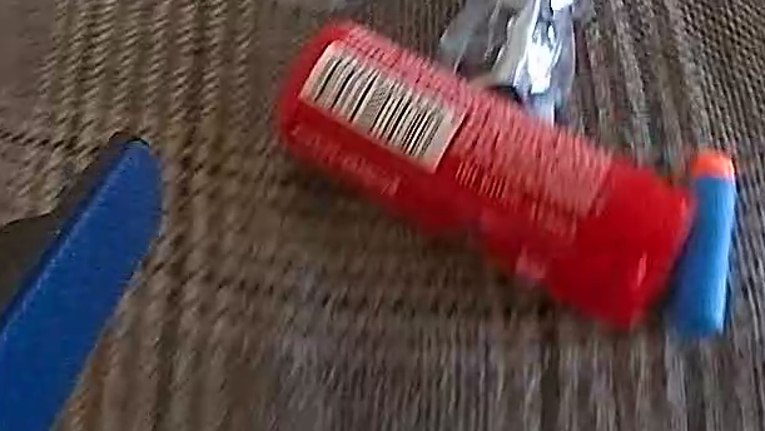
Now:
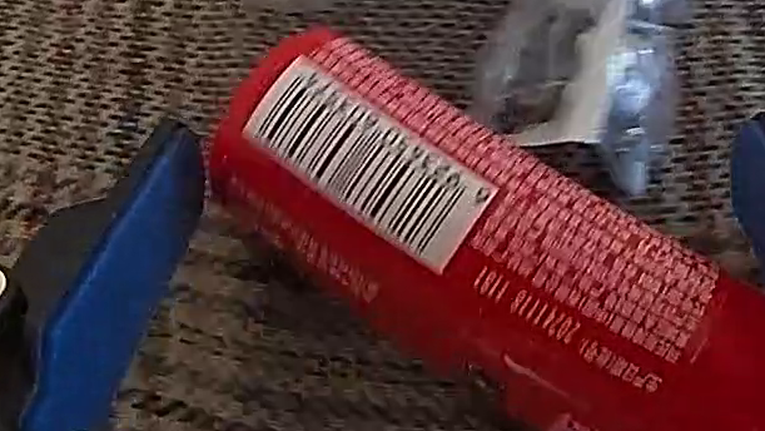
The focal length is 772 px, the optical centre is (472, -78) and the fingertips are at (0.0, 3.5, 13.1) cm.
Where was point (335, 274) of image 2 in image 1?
[369, 177]
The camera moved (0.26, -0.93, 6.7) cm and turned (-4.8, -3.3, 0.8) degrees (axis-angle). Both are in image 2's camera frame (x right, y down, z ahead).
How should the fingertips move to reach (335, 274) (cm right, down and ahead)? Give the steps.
Same point in image 1: (369, 177)
Lens distortion: too large to triangulate
Estimated depth ~ 9.7 cm
Right of the camera ~ -1.9 cm
Down from the camera ~ 4.8 cm
From the fingertips = (right, down, depth) - fingertips = (-1.9, 4.8, 9.7) - (0.0, 3.5, 13.1) = (-1.9, 1.3, -3.4) cm
Would closing now pinch that exact spot? maybe
